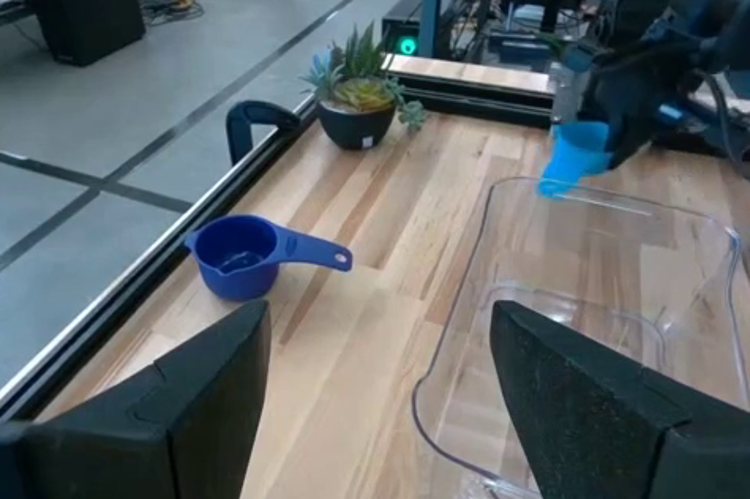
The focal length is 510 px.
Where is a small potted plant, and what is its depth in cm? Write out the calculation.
Position in the image: (357, 92)
Edges: (330, 48), (384, 135)
Apparent span = √((384 − 330)² + (135 − 48)²) = 102 px
Physical span ≈ 12.5 cm
Depth = focal length × physical span ÷ apparent span = 510 × 12.5 ÷ 102 = 62.5 cm
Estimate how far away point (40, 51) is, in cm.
348.0
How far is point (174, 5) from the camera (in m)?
4.046
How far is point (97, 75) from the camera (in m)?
3.172
